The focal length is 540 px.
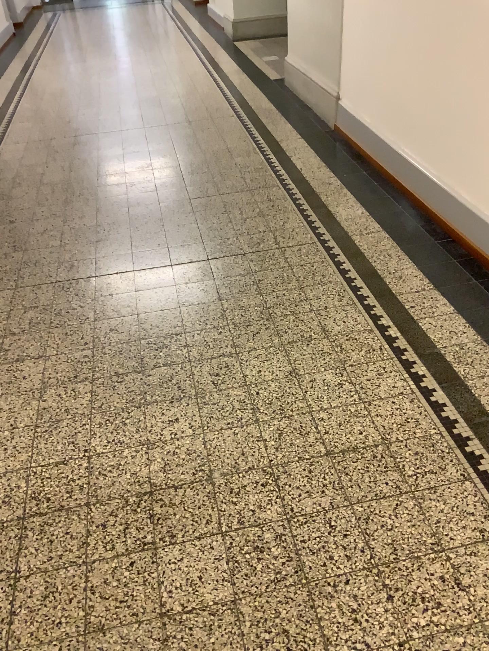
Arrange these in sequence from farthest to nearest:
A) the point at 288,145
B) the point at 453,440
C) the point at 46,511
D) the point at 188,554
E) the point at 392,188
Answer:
1. the point at 288,145
2. the point at 392,188
3. the point at 453,440
4. the point at 46,511
5. the point at 188,554

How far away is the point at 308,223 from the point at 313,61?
2402mm

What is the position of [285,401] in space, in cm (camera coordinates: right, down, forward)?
(16, 32, 206)

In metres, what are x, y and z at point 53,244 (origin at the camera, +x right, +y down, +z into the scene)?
(-1.11, -0.44, 3.18)

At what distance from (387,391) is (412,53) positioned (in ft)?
6.79

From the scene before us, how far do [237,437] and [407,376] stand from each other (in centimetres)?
72

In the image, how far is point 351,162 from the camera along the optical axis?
12.8 ft

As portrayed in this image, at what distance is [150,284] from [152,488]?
4.07 ft

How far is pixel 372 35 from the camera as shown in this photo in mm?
3543

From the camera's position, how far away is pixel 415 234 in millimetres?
3006

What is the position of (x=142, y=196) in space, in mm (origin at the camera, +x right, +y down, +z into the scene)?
(-677, -825, 3645)

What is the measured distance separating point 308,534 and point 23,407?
121 centimetres

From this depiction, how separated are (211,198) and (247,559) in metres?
2.50

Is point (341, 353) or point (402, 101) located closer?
point (341, 353)

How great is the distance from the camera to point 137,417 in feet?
6.70

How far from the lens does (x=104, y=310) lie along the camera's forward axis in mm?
2611

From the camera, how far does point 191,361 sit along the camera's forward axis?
228 centimetres

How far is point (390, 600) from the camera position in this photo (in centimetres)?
144

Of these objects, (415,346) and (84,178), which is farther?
(84,178)

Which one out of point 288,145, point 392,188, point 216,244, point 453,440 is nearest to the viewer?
point 453,440

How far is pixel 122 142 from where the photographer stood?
4547 mm

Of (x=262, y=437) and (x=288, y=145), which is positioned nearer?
(x=262, y=437)

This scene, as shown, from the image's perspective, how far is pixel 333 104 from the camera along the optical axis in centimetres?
448
